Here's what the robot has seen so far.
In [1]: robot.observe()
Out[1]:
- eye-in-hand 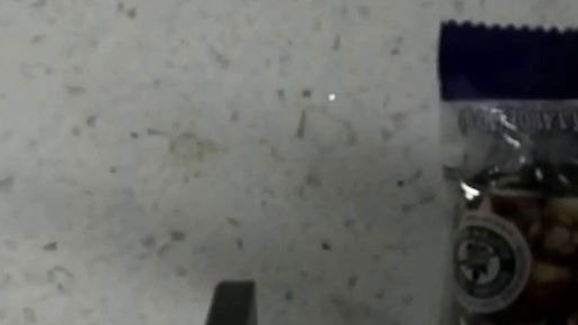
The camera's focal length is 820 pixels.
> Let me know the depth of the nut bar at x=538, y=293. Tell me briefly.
0.155 m from the camera.
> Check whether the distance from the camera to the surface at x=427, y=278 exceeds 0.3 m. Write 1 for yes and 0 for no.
0
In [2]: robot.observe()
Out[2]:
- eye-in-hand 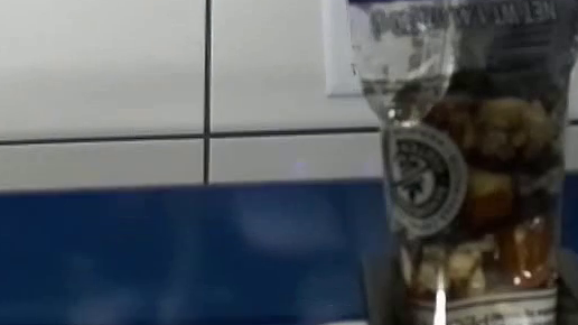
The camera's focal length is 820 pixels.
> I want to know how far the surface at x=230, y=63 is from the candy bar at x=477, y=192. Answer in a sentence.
The distance is about 0.576 m.
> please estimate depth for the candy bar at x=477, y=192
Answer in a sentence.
I'd say 0.140 m.
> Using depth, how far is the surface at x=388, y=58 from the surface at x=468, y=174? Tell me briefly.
Around 0.024 m.
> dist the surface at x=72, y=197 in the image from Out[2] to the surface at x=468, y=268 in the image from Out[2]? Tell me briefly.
Just about 0.188 m.
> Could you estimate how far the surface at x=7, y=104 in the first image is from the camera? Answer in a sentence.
I'd estimate 0.171 m.
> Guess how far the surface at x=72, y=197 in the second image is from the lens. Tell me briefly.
Around 0.297 m.
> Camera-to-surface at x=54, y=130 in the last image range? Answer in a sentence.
It's about 0.685 m away.
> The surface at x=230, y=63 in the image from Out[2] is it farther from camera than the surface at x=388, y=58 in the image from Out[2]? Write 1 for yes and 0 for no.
1
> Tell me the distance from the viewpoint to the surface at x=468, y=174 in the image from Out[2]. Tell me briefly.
Looks like 0.139 m.
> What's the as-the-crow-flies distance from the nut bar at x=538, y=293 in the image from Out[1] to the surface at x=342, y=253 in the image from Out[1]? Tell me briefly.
Best guess: 0.042 m.
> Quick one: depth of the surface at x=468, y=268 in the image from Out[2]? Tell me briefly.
Close to 0.144 m.
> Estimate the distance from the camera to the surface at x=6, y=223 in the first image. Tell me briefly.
0.179 m.
